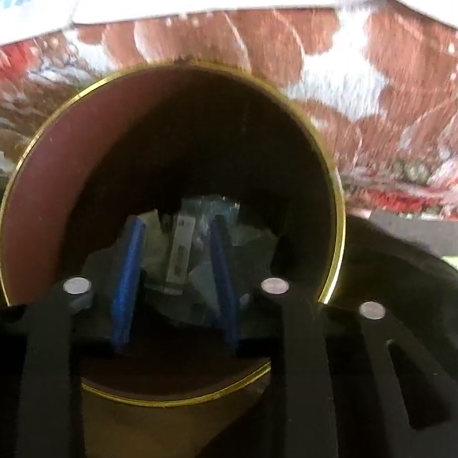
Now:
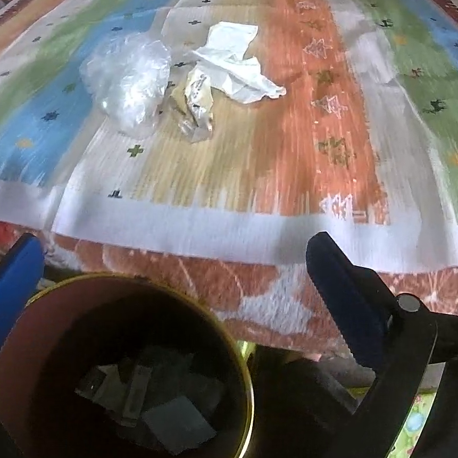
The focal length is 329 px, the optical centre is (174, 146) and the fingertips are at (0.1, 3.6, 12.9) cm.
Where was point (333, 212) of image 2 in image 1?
out of view
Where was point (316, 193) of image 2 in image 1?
out of view
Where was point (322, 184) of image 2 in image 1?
out of view
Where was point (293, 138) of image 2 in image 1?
out of view
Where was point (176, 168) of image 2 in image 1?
out of view
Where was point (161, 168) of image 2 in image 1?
out of view
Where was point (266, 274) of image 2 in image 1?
[327, 24]
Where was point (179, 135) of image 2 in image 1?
out of view
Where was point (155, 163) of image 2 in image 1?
out of view
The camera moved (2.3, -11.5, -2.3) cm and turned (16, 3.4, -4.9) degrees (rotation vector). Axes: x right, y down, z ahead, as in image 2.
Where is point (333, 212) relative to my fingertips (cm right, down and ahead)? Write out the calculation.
Same point in image 1: out of view, so can't triangulate
Depth ≈ 23.2 cm
Right of the camera ≈ 12.5 cm
Down from the camera ≈ 5.2 cm
From the fingertips = (right, down, depth) − fingertips = (12.5, 5.2, 23.2) − (0.1, 3.6, 12.9) = (12.4, 1.6, 10.3) cm
Is that point where the fingertips would close? no
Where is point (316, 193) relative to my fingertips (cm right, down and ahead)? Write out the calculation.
Same point in image 1: out of view, so can't triangulate
Depth ≈ 24.5 cm
Right of the camera ≈ 11.4 cm
Down from the camera ≈ 3.8 cm
From the fingertips = (right, down, depth) − fingertips = (11.4, 3.8, 24.5) − (0.1, 3.6, 12.9) = (11.3, 0.2, 11.6) cm
Is that point where the fingertips would close? no
